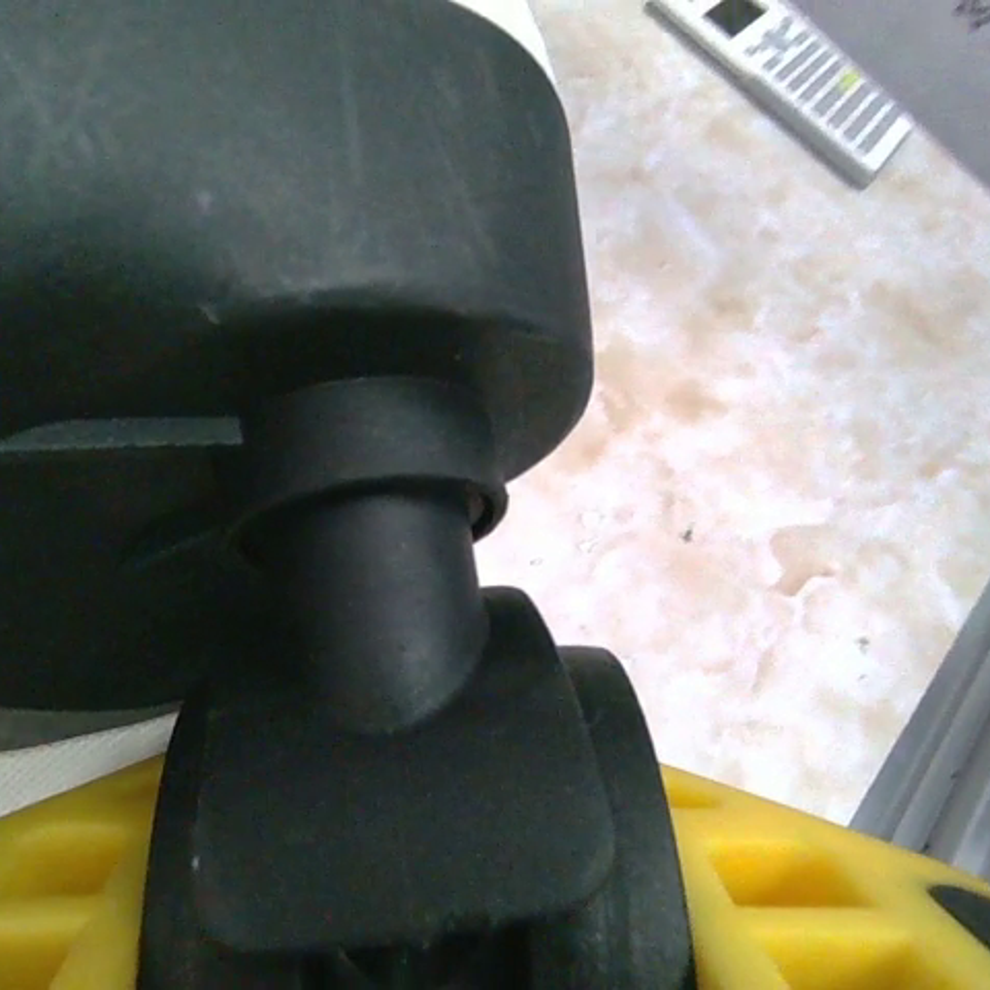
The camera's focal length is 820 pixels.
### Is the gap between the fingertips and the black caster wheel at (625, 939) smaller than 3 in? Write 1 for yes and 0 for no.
1

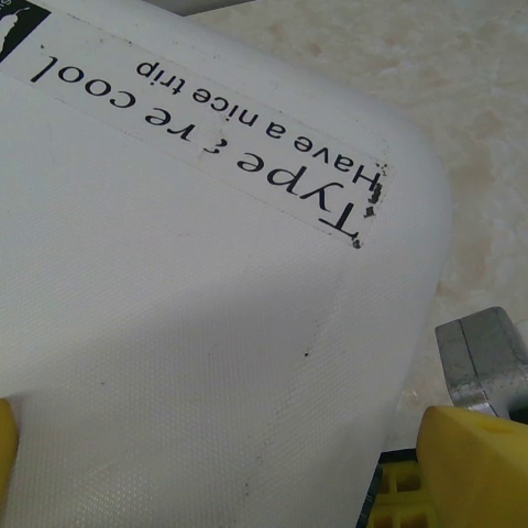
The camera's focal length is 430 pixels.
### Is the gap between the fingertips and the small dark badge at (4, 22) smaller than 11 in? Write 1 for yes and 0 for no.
1

